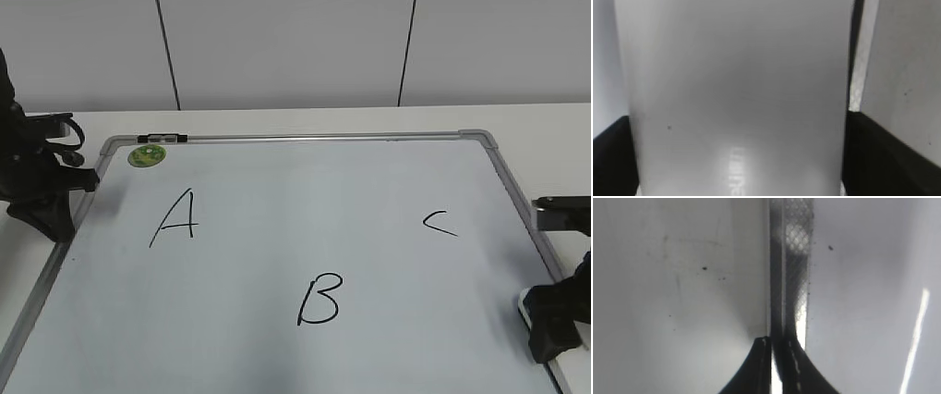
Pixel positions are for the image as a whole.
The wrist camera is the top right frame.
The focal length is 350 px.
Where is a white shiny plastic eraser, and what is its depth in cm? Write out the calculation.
Pixel: (734, 97)
Edges: (629, 93), (845, 93)
Span in the image = 845 − 629 = 216 px
Real span ≈ 6.0 cm
Distance from the camera = focal length × real span ÷ span in the image = 350 × 6.0 ÷ 216 = 9.7 cm
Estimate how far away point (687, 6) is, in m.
0.090
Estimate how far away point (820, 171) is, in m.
0.104
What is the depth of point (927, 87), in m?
0.138
